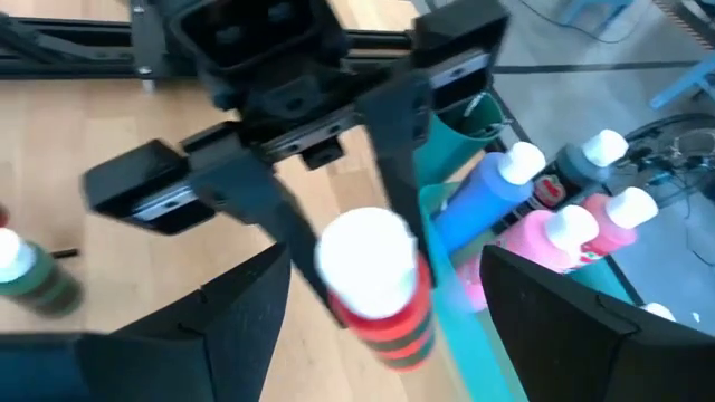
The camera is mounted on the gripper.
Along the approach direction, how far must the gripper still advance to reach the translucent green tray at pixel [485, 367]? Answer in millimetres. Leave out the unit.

136

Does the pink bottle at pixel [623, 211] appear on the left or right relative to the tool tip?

right

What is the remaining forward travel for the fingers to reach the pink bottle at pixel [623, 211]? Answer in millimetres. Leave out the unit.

172

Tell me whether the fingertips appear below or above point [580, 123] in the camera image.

below

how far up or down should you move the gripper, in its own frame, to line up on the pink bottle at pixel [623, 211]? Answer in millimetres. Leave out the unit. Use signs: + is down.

56

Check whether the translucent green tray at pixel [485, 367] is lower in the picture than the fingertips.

yes

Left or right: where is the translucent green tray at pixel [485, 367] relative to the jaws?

right

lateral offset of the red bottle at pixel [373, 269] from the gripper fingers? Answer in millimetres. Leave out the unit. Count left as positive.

6

